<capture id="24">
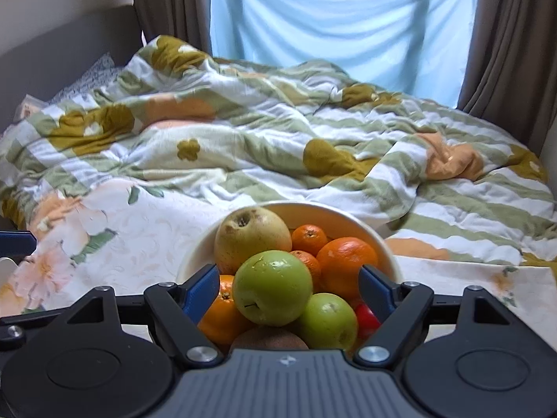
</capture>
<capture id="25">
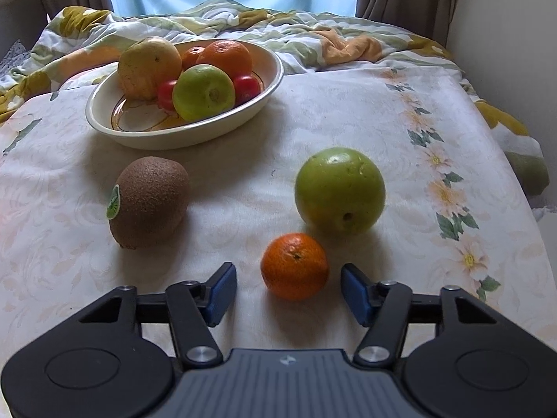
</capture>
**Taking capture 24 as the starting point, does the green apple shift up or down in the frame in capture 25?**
up

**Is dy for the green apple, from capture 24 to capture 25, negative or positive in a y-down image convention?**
negative

